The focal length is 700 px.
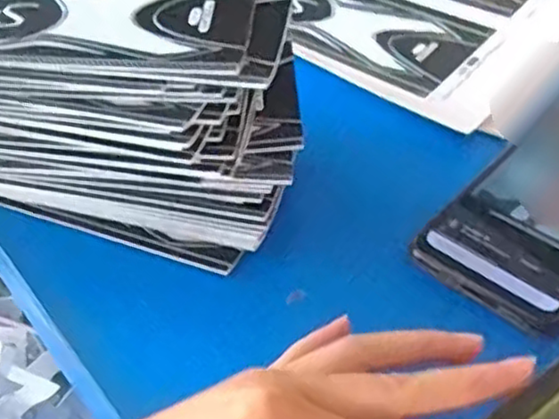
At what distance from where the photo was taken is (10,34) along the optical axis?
1.137ft

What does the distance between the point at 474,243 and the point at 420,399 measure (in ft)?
0.429

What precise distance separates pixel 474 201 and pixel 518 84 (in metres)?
0.115

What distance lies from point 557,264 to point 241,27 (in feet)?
0.624

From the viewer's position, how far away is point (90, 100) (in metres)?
0.324

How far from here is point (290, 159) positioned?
0.387 m

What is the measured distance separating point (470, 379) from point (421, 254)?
0.109m

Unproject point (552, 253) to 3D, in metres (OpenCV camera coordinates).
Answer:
(0.130, 0.022, 0.370)

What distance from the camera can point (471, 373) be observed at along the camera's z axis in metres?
0.271

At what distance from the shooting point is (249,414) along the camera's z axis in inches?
9.34

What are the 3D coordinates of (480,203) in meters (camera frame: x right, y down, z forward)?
(0.102, -0.002, 0.392)

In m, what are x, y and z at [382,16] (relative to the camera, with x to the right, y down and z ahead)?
(0.069, -0.135, 0.523)

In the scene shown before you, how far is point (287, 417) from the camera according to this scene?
9.32 inches

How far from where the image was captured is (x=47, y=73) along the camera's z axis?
1.065 ft

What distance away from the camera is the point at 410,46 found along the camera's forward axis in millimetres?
496

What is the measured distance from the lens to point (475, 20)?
0.519m

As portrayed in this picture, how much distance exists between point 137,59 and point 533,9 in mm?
312
